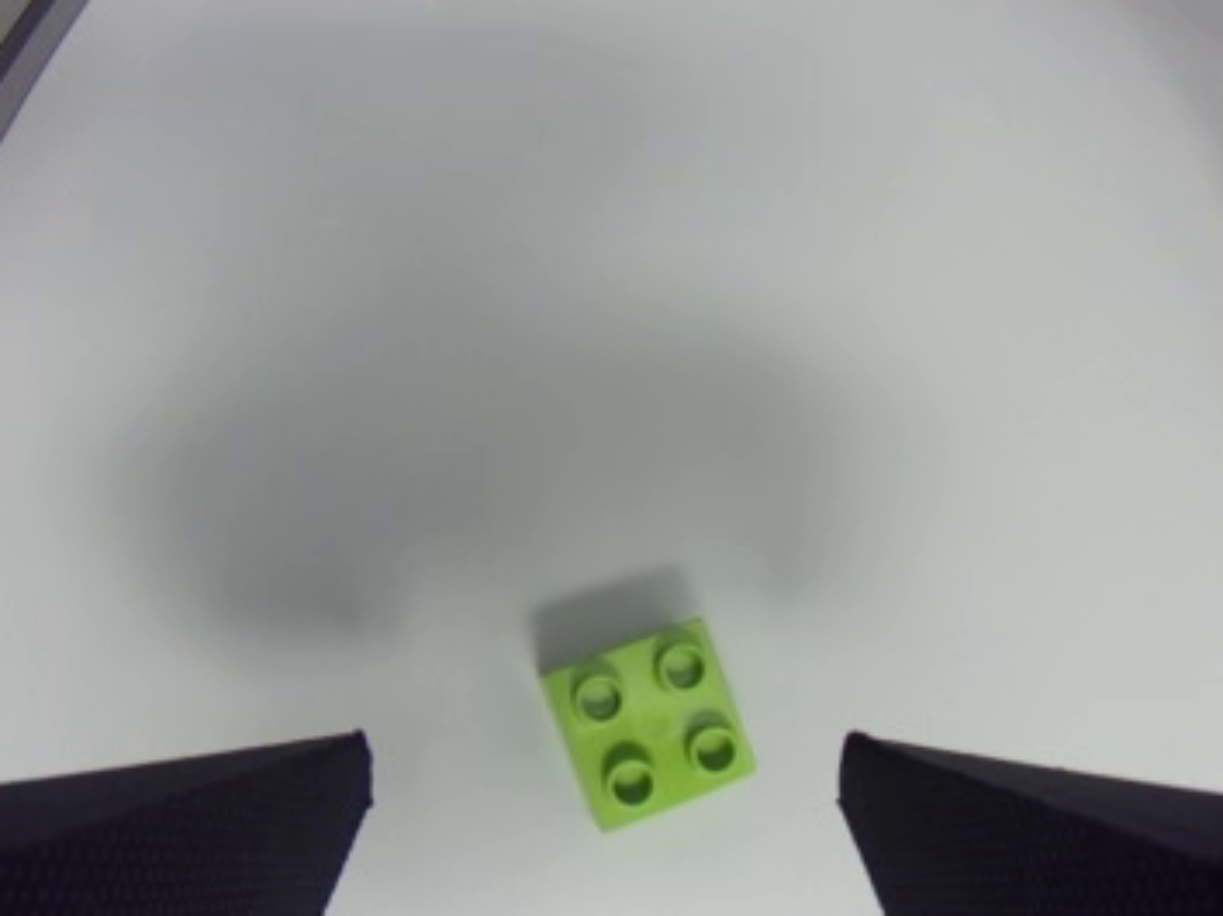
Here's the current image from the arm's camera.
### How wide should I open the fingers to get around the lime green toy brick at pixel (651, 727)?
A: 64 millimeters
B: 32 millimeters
B: 32 millimeters

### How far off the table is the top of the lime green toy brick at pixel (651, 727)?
23 millimeters

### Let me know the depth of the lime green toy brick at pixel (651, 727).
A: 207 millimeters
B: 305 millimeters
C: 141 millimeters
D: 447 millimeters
C: 141 millimeters

